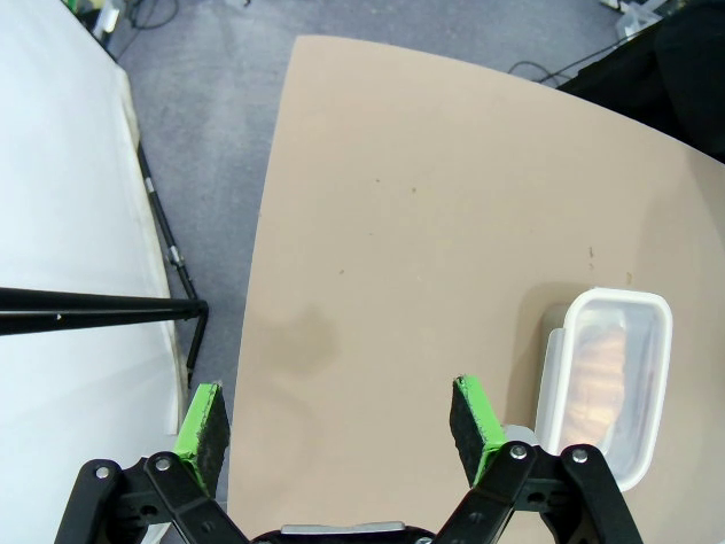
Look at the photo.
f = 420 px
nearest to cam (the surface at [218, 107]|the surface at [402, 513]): surface at [402, 513]
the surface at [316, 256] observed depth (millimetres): 348
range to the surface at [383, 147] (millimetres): 359
